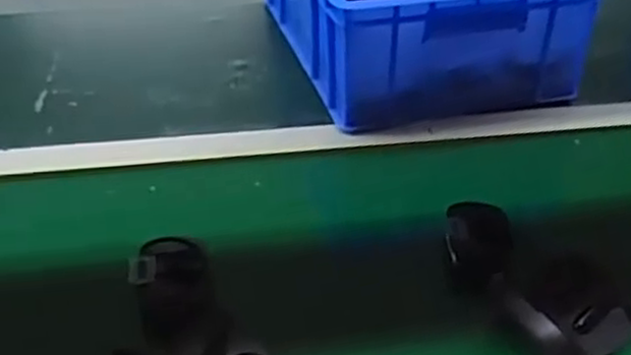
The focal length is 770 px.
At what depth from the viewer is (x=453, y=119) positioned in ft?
2.700

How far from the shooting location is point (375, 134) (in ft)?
2.623

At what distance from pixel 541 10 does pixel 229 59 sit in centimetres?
36.7

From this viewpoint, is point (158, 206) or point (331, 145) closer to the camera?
point (158, 206)

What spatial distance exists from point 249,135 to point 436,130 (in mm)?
197

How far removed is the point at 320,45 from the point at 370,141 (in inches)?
4.59

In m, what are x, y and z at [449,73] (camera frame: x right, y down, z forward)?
(0.140, -0.108, 0.792)

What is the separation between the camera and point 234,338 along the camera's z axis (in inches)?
21.51

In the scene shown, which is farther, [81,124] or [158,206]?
[81,124]

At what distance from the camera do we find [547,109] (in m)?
0.853

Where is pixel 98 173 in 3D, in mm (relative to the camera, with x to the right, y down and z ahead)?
(-209, -4, 763)

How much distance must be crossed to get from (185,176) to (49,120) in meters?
0.168

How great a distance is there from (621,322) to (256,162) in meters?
0.385

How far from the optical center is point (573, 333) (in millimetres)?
564

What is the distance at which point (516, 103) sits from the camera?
83.6 cm

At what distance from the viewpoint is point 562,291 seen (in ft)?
1.960

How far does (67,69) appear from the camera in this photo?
2.960 ft

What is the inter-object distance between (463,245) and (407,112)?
0.687ft

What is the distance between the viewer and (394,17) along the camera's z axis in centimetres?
73.4

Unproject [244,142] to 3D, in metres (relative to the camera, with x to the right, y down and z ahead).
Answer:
(-0.070, -0.035, 0.782)
